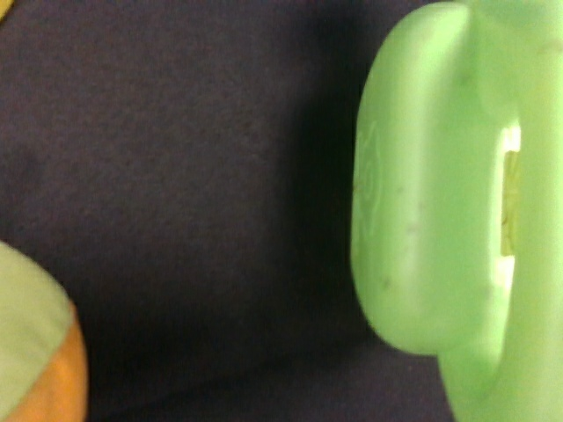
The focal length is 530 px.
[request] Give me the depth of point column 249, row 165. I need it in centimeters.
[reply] I'd say 22.6 cm.
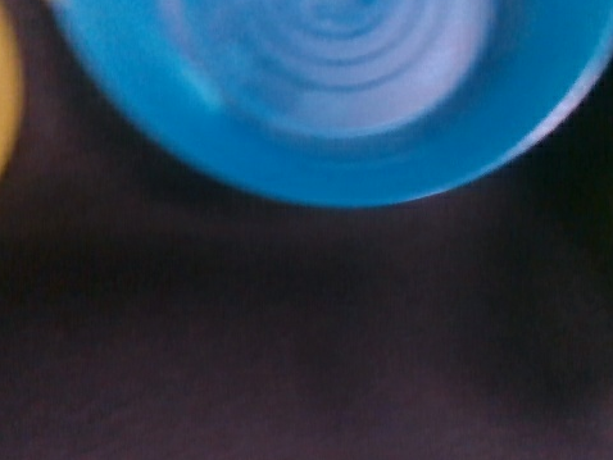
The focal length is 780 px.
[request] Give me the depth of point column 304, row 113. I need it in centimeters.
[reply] I'd say 20.2 cm.
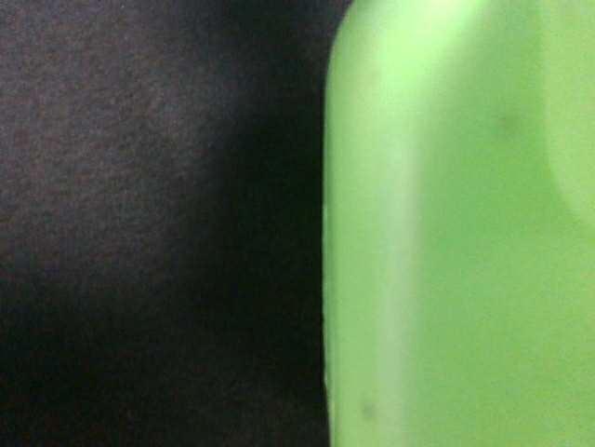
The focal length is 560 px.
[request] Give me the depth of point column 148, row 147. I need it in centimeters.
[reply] I'd say 14.0 cm.
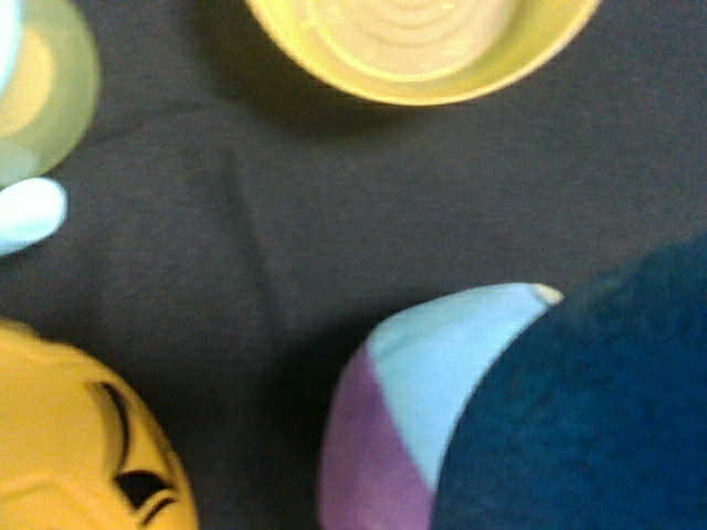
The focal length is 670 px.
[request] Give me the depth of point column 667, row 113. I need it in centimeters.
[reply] I'd say 25.3 cm.
